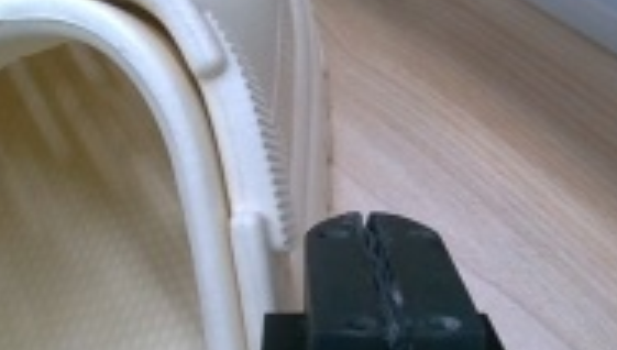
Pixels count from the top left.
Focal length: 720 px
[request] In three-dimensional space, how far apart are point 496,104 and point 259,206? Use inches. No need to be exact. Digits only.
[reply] 5
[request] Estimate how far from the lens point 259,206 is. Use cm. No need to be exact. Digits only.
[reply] 10
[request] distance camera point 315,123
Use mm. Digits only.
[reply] 191
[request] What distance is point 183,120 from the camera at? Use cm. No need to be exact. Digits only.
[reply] 10
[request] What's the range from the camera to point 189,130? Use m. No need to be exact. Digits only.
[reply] 0.10
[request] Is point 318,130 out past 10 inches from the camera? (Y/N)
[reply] N.
